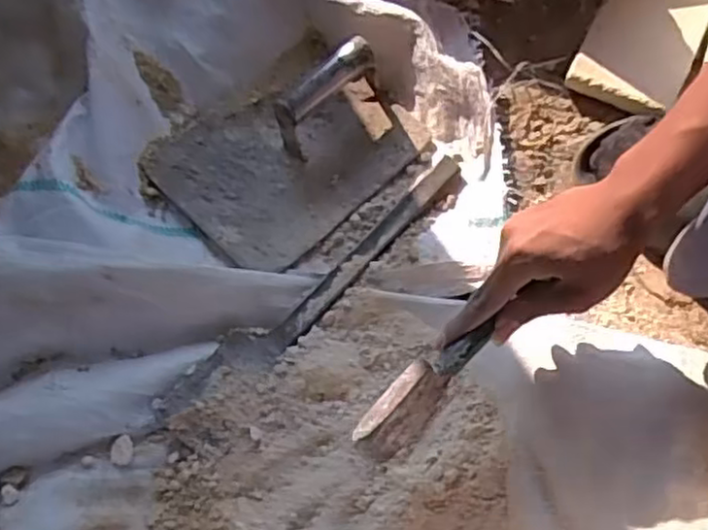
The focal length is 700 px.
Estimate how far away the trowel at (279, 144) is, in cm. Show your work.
Opposite edges: (145, 178), (374, 59)
Actual span ≈ 22.3 cm
Span in pixels = √((374 − 145)² + (178 − 59)²) = 258 px
Distance = focal length × actual span ÷ span in pixels = 700 × 22.3 ÷ 258 = 60.5 cm
